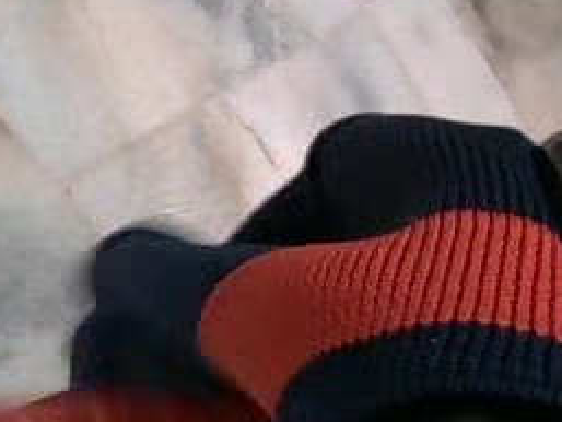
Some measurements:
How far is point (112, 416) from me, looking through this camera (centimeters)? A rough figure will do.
Its depth is about 13 cm.

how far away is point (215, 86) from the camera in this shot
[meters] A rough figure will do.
Somewhere near 1.00 m.

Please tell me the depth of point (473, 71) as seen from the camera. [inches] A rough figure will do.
Maybe 44 in.

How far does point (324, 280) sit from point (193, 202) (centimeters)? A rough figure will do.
I get 88 cm.

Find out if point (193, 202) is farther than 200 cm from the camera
no

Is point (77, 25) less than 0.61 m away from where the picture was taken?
no

